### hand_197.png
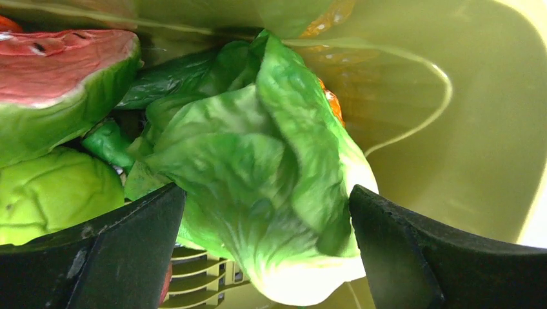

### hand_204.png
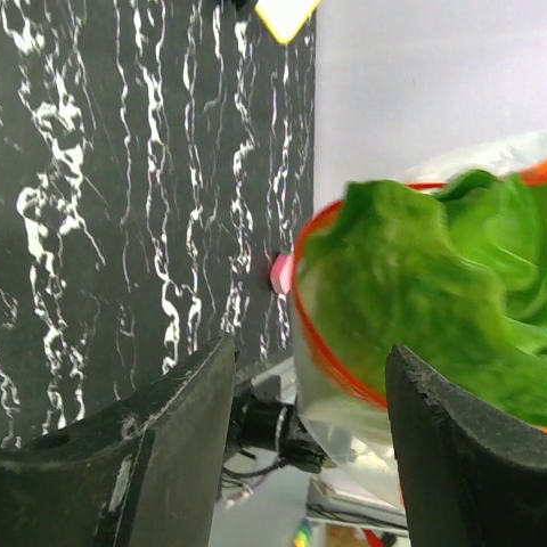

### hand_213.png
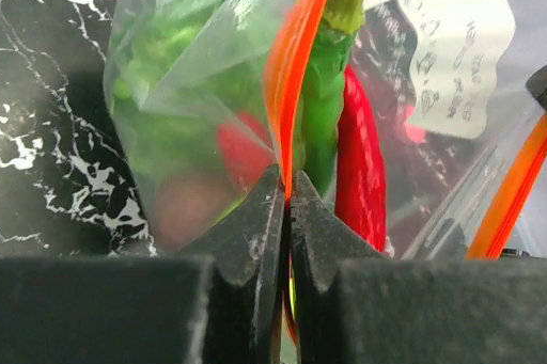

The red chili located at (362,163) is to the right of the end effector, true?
yes
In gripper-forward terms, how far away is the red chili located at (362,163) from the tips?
approx. 1.2 cm
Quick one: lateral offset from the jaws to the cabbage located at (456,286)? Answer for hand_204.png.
4.9 cm to the right
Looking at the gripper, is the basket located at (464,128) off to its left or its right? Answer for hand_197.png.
right
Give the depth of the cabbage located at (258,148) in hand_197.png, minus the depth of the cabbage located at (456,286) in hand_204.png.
-4.5 cm
